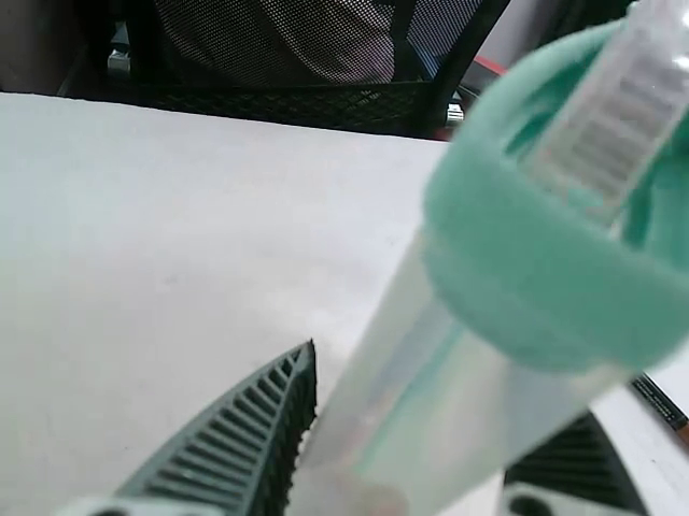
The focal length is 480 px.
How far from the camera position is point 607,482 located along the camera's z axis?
80 mm

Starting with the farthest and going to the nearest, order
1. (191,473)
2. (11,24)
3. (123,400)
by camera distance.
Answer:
(11,24) > (123,400) > (191,473)

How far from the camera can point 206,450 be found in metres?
0.09

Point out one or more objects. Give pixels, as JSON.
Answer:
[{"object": "pouch", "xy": [517, 259]}, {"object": "pale ribbed strip", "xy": [614, 119]}]

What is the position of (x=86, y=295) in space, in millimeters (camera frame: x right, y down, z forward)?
(-143, 22, 270)

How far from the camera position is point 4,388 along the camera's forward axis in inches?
9.06

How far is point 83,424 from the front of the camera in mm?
225

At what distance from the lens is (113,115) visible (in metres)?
0.38

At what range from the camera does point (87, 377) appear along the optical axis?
24.0 centimetres

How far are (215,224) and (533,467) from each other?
26.4cm

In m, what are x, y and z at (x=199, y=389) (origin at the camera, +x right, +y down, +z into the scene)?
(-0.072, 0.066, 0.242)

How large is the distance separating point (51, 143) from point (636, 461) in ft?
1.36

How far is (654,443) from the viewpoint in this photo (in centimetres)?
25.9

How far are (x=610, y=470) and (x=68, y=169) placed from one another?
355 mm

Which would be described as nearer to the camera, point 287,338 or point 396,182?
point 287,338

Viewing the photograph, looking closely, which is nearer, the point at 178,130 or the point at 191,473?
the point at 191,473

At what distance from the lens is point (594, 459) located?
85 millimetres

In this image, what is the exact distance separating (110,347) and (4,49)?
0.89m
